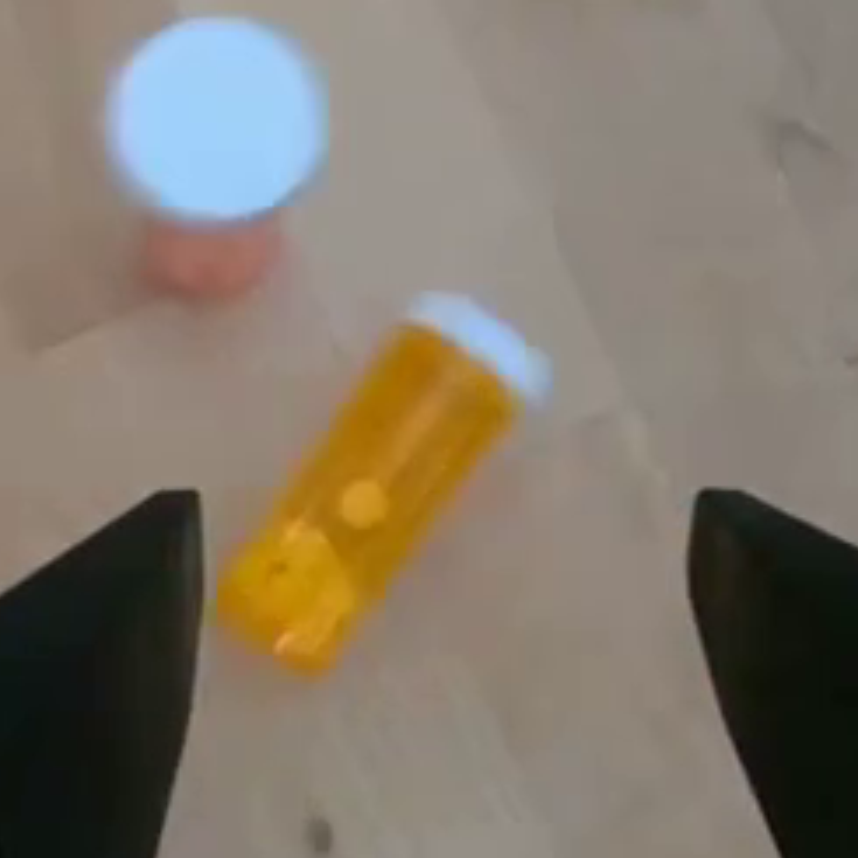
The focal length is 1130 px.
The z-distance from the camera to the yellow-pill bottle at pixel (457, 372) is 17.7 centimeters.
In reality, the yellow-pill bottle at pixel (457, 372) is 2.2 centimeters wide.
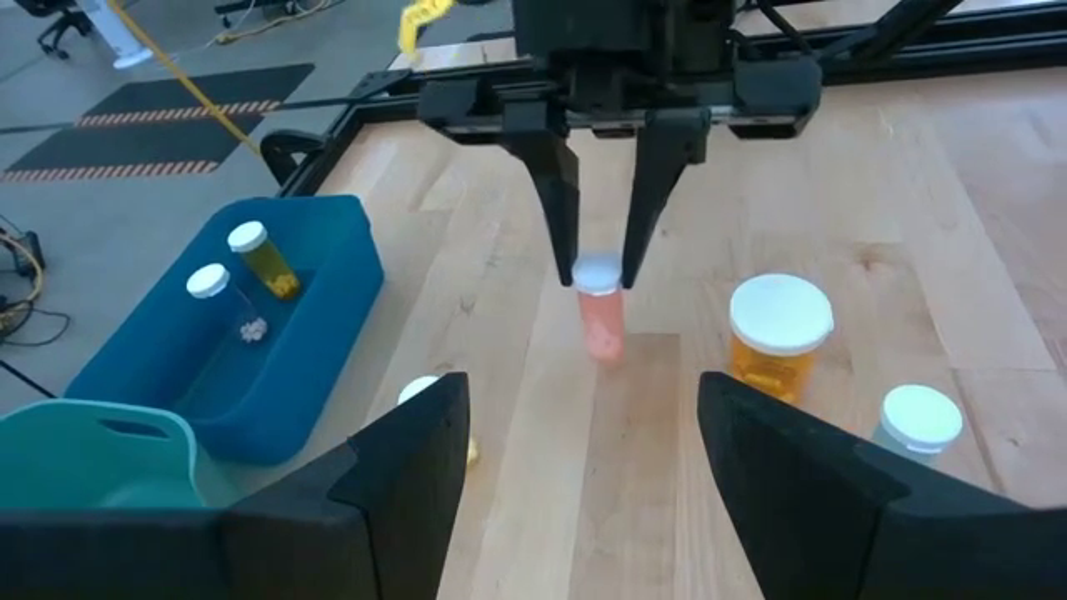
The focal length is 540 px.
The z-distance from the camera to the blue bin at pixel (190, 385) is 38.0 centimeters.
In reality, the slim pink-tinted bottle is 2.1 centimeters wide.
